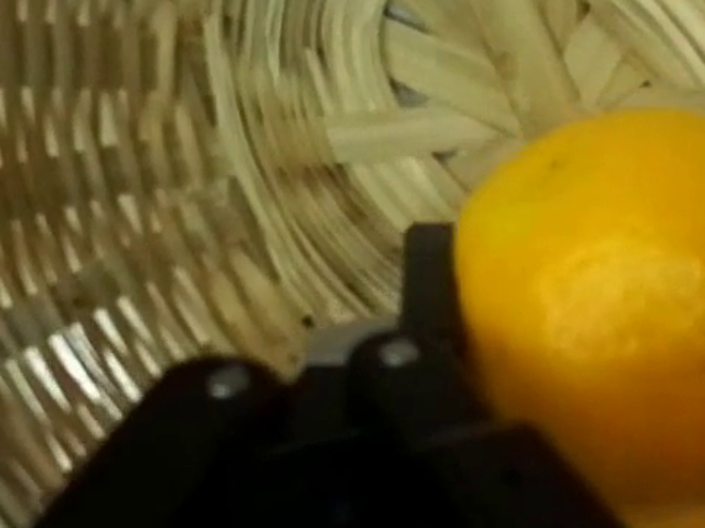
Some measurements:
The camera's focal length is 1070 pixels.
### Looking at this photo, would you say the orange @ 656,277 is nearer to the camera than pixel 327,99?
Yes.

### How much is the distance from pixel 498,397 to pixel 459,391? Round it. Reply in plain English.
They're about 2 cm apart.

### Guess how far pixel 372,394 is from the lens. Round it. Reply in plain English.
Depth: 12 cm.

### Compute the norm of the vector from the orange @ 656,277 to pixel 409,142. Round it. Reply in plain English.
About 6 cm.

### depth from camera for pixel 459,391
Round it. Reply in plain English.
Estimated at 12 cm.

### how far between pixel 372,394 and pixel 327,99
Round it. Reply in plain English.
I get 7 cm.

